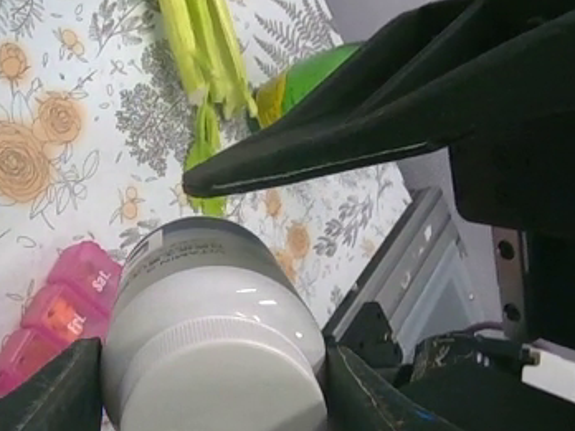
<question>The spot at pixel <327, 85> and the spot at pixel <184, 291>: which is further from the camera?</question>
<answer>My answer is the spot at pixel <327, 85>.</answer>
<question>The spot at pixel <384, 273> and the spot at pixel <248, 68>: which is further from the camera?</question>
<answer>My answer is the spot at pixel <384, 273>.</answer>
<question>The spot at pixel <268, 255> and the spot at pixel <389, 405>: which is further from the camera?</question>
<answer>My answer is the spot at pixel <268, 255>.</answer>
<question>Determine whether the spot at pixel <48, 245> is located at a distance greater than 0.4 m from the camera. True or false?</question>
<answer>false</answer>
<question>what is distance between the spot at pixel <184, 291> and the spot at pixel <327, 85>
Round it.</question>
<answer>roughly 0.07 m</answer>
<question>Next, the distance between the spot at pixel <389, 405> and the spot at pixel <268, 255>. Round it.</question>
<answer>roughly 0.07 m</answer>
